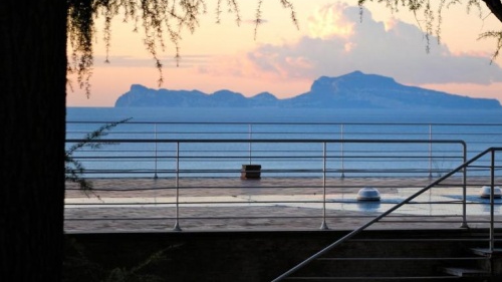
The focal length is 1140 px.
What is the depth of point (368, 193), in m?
14.234
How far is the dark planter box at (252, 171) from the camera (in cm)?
1807.8
